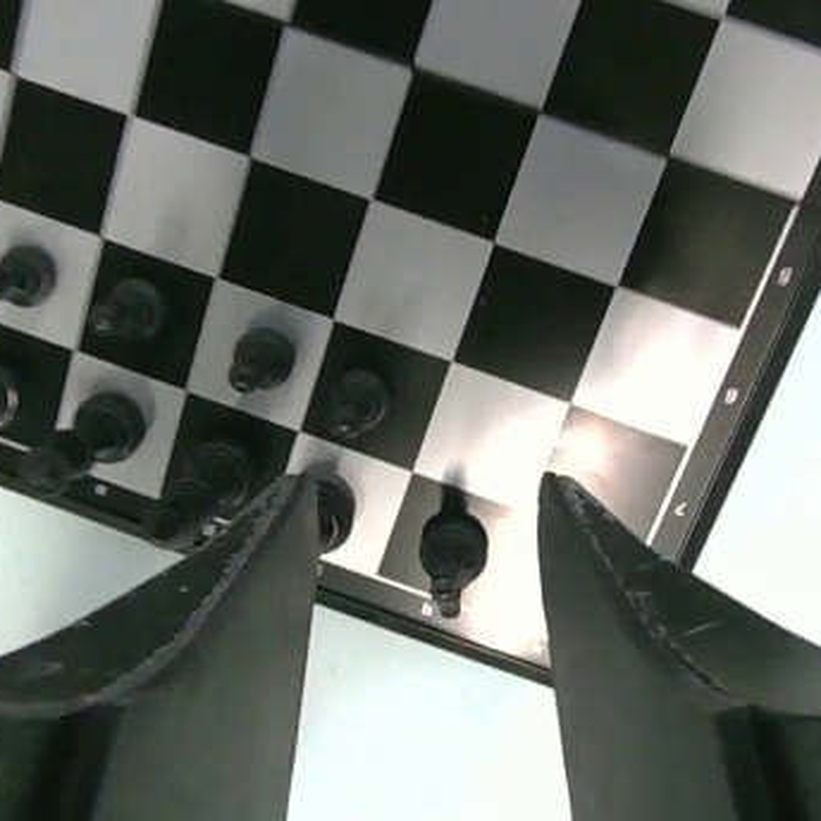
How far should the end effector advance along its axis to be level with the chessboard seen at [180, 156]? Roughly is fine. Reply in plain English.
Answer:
Around 4 inches forward.
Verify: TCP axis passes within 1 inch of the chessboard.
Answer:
no
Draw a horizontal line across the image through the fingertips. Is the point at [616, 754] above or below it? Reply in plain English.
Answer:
The point at [616, 754] appears below the fingertips in the image.
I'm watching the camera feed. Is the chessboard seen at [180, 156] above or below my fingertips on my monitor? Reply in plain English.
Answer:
In the picture, the chessboard seen at [180, 156] is above the fingertips.
